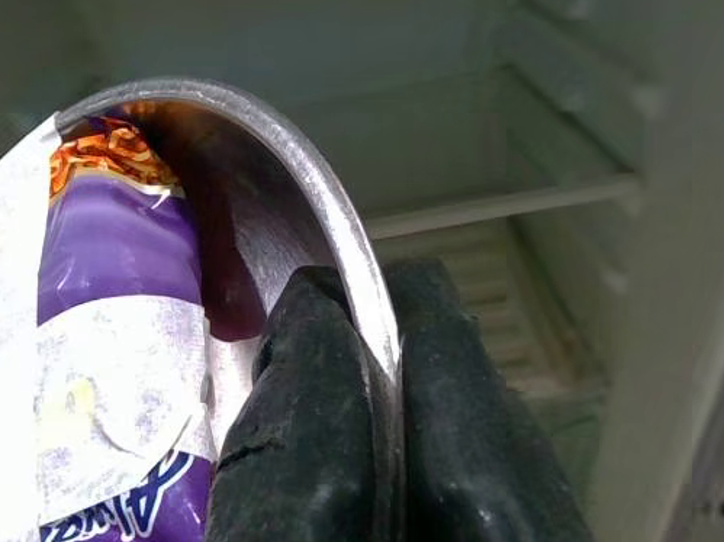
[request] From the camera's viewpoint, is pixel (707, 538) closer in than pixel (450, 325)?
[reply] nope
[request] What's the camera's distance to pixel (569, 142)? Round it.
[reply] 0.44 meters
[request] Pixel (190, 270) to pixel (450, 325), how far? Round it.
[reply] 0.07 meters
